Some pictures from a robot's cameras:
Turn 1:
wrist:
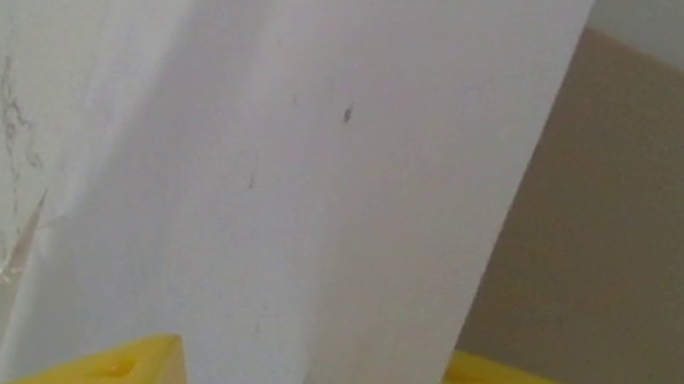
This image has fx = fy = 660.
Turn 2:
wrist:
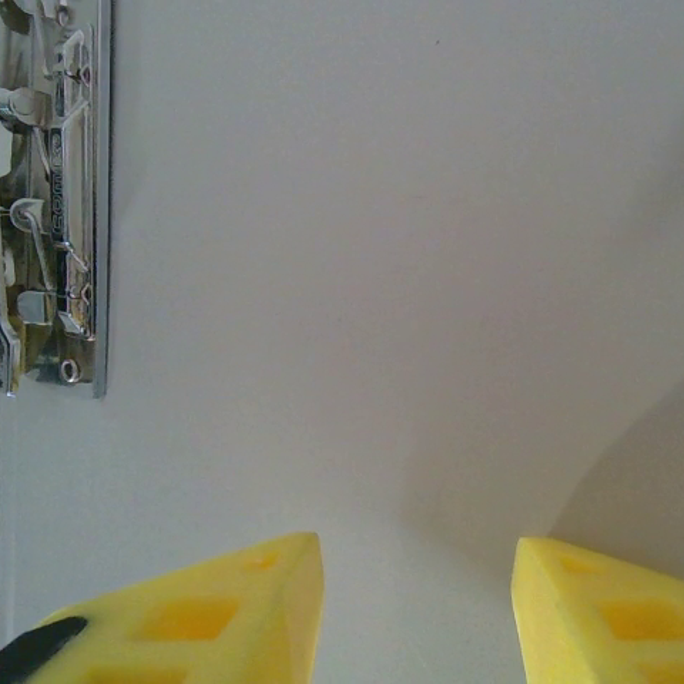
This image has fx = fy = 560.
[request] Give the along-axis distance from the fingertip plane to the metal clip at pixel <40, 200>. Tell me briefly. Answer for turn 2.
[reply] Looks like 6.2 cm.
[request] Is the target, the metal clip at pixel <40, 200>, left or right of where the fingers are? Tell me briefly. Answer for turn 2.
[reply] Left, judging by the image.
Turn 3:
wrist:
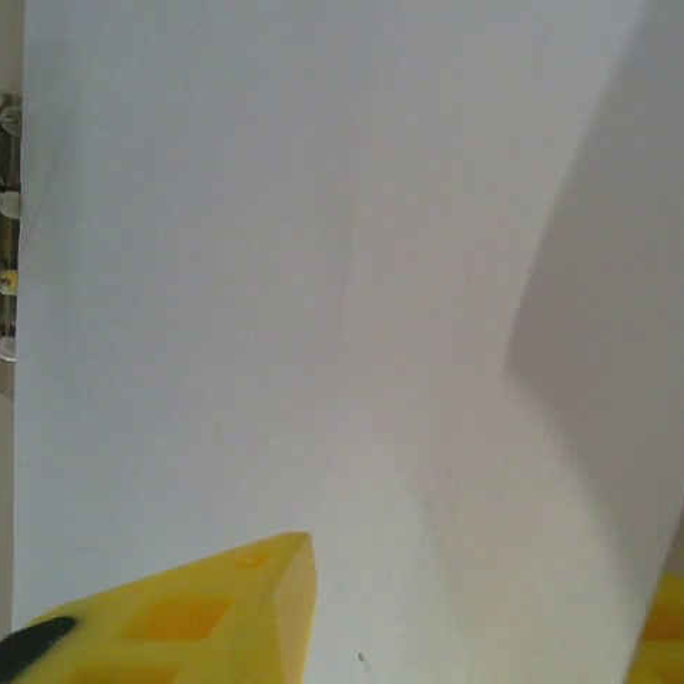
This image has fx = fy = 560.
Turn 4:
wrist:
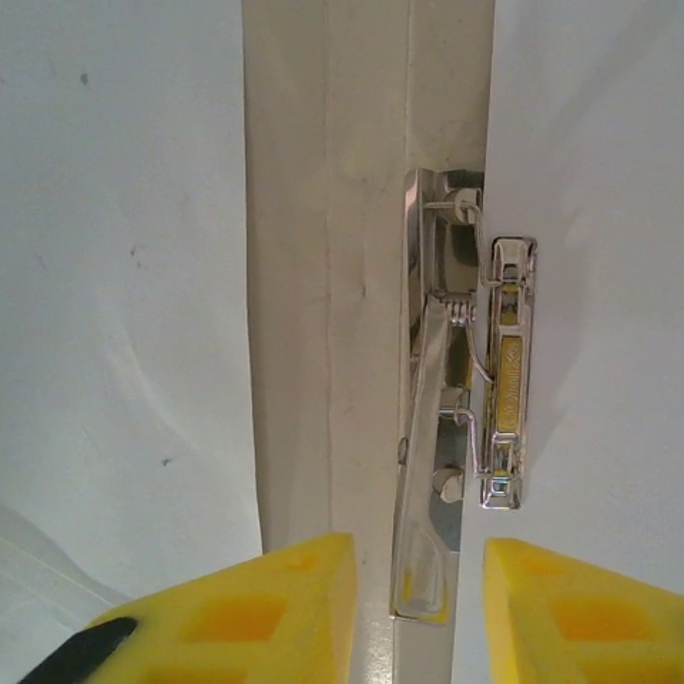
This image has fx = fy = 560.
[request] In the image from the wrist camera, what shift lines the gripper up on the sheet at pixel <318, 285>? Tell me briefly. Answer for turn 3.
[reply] Correction is 2.4 cm left and 3.0 cm up.
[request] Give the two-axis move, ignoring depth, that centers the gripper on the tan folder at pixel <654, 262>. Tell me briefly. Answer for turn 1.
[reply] Needs 5.9 cm right and 0.6 cm up to point at the tan folder at pixel <654, 262>.
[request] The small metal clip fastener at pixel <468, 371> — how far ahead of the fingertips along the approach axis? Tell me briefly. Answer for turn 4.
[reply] Looks like 5.7 cm.
